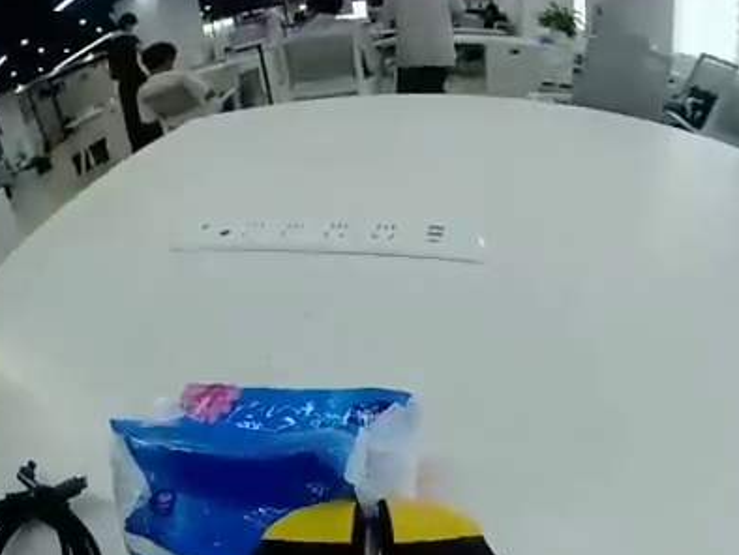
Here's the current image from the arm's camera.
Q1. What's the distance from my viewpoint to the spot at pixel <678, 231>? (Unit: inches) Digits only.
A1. 13.2

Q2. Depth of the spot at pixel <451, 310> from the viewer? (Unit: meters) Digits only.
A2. 0.273

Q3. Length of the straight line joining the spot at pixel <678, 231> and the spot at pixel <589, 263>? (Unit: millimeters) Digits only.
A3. 157

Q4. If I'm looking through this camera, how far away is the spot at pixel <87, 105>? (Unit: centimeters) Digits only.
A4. 373.1

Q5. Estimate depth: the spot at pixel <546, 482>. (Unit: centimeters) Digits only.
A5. 16.5

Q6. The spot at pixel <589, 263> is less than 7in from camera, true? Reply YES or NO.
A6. NO.

